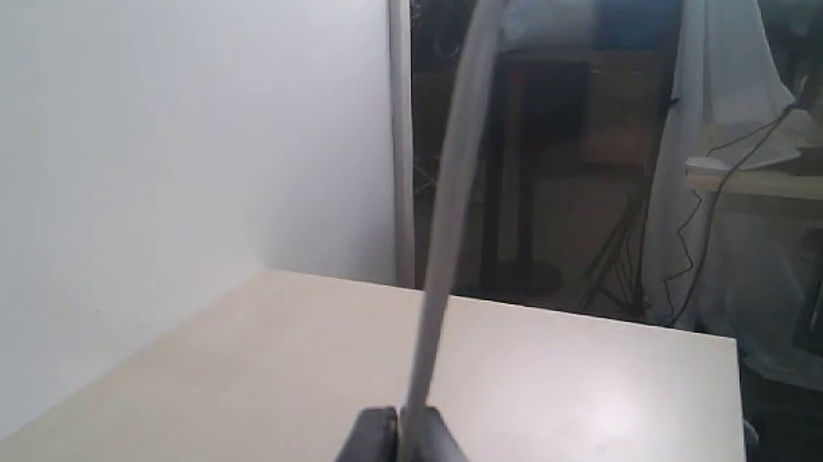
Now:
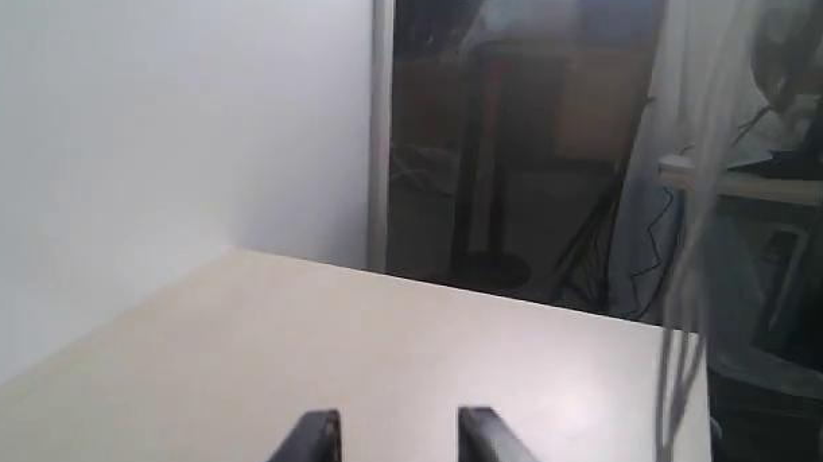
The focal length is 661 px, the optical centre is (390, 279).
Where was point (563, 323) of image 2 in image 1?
[592, 332]
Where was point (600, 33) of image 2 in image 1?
[620, 36]
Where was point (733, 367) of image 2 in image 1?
[776, 368]
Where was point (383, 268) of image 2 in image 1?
[413, 281]
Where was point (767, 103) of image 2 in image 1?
[793, 99]
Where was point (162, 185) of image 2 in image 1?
[194, 213]
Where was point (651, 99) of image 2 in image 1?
[674, 100]
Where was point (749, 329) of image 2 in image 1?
[789, 328]
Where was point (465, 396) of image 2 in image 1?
[495, 409]
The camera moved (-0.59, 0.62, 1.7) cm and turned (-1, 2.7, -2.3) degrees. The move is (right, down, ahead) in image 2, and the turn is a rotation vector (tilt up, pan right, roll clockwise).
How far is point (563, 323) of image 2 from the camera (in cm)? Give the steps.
Same point in image 1: (592, 332)
Lens distortion: small
Corrected for the turn = (592, 332) rotated by (1, -2.7, 2.3) degrees = (556, 327)
Disparity in x = 556 - 563 = -7 px, too small to triangulate
Depth ~ 85.6 cm
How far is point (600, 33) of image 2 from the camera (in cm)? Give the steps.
Same point in image 1: (620, 36)
Lens distortion: small
Corrected for the turn = (620, 36) rotated by (1, -2.7, 2.3) degrees = (597, 35)
Disparity in x = 597 - 600 = -3 px, too small to triangulate
Depth ~ 246.9 cm
